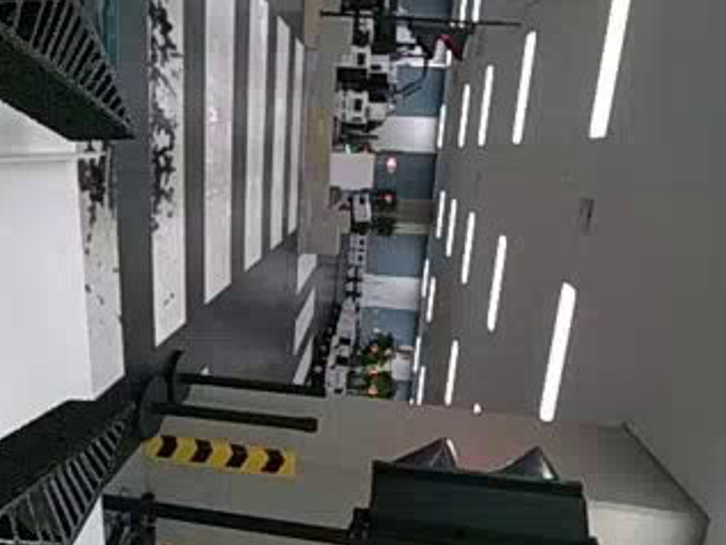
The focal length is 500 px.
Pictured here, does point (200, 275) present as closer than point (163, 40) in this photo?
No

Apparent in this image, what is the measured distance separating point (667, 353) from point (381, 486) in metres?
1.916

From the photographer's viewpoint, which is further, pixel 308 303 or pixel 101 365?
pixel 308 303

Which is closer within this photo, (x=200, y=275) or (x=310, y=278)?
(x=200, y=275)

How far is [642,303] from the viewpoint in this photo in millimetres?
3117

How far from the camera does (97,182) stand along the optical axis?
185.9 cm

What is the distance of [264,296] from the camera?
16.370 feet

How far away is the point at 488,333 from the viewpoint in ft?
22.331

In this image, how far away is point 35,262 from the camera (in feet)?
1.703

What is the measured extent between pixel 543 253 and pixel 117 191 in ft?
13.152

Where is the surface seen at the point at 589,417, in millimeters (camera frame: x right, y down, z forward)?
(1576, 1023, 3647)

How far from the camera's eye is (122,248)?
83.31 inches

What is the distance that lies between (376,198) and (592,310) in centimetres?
1090.4

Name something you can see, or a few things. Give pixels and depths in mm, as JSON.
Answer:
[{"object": "yellow-and-black marker", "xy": [227, 452], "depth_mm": 2491}]

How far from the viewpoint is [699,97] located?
8.985 feet

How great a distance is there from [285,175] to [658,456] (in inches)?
163.61

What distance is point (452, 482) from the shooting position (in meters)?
1.749

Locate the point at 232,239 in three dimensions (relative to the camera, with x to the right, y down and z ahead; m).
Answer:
(-1.009, -0.256, 3.738)
